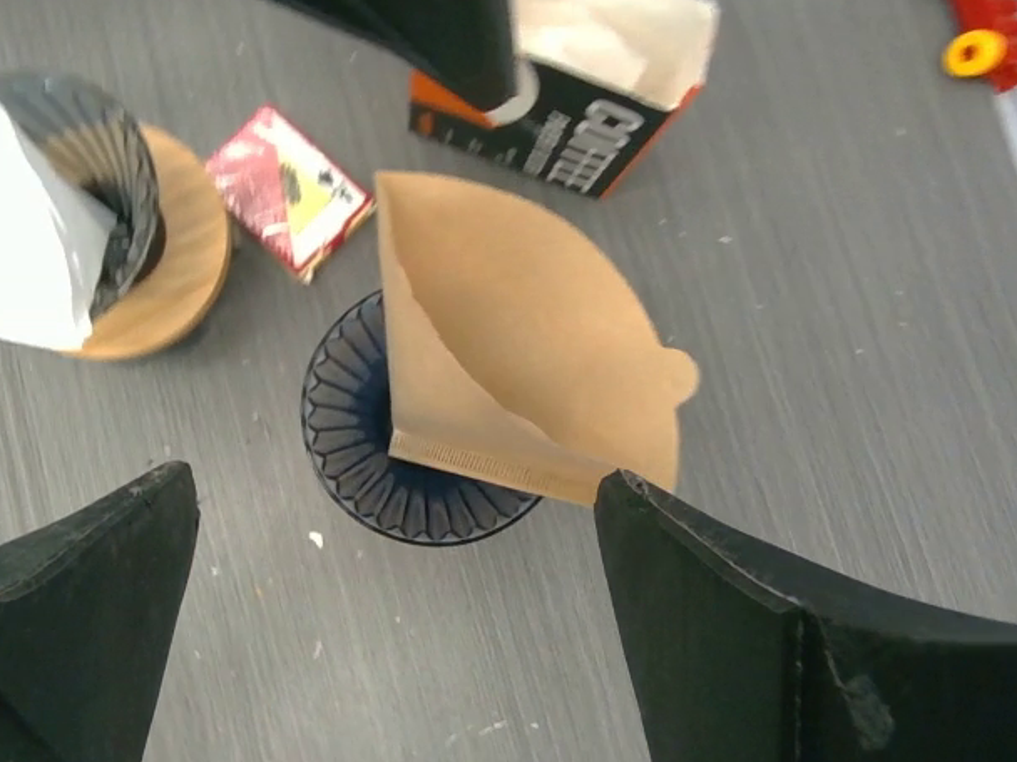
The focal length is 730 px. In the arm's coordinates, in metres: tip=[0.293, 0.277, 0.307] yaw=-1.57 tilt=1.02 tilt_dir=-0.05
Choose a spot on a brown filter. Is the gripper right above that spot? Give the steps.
Brown filter: pixel (539, 380)
Spot straight below the gripper: (376, 491)
Gap right in the picture: about 0.054 m
Gap up in the picture: about 0.037 m
Picture right, in the arm's axes = (cos(yaw), sin(yaw)) = (cos(-1.57), sin(-1.57)) = (0.001, -1.000)
Picture up, in the arm's axes = (-sin(yaw), cos(yaw)) = (1.000, 0.001)
Move = gap right * picture right + gap up * picture up = 0.054 * (0.001, -1.000) + 0.037 * (1.000, 0.001) = (0.037, -0.054) m
New position = tip + move = (0.293, 0.277) + (0.037, -0.054) = (0.330, 0.223) m
Length of the move = sqrt(0.037^2 + (-0.054)^2) = 0.065 m
Lined up (within 0.02 m)? 0.065 >= 0.02, so no
